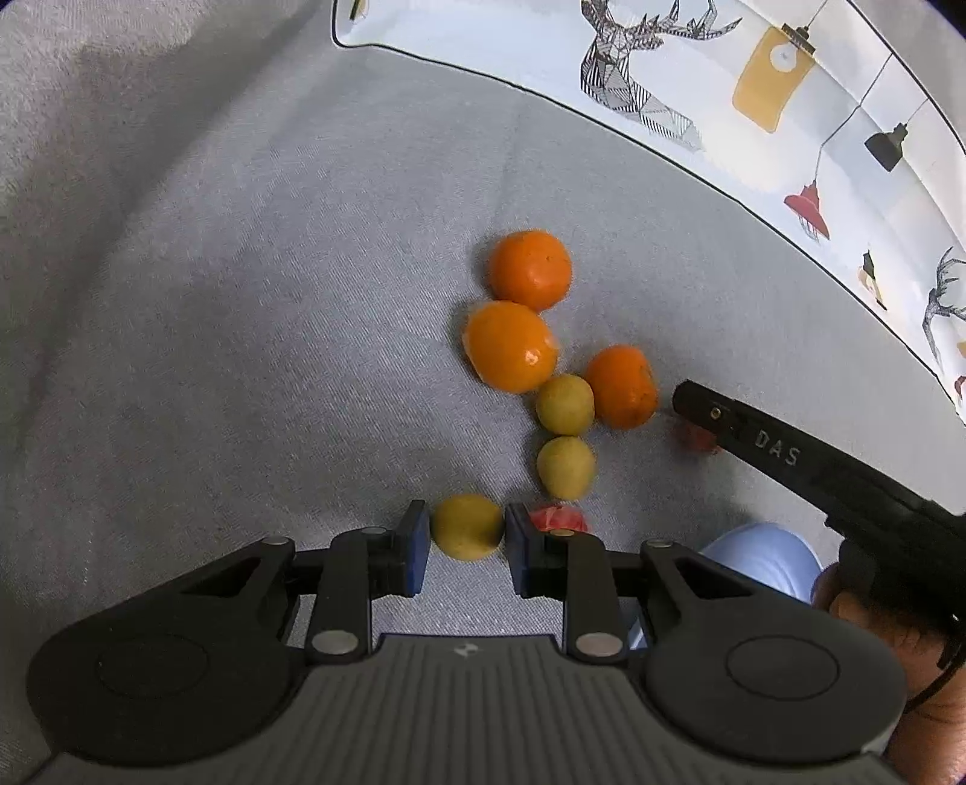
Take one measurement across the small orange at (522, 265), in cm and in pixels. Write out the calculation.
Actual size ≈ 3.9 cm
Edge pixels: (491, 255), (571, 281)
Apparent size = √((571 - 491)² + (281 - 255)²) = 84 px
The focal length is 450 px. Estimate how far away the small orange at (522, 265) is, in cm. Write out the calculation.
Distance from the camera = focal length · actual size / apparent size = 450 · 3.9 / 84 = 20.9 cm
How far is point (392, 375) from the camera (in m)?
0.190
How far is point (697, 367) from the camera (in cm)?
24.5
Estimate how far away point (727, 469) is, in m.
0.235
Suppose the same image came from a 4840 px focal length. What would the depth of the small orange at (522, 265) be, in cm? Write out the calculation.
Distance from the camera = focal length · actual size / apparent size = 4840 · 3.9 / 84 = 224.7 cm
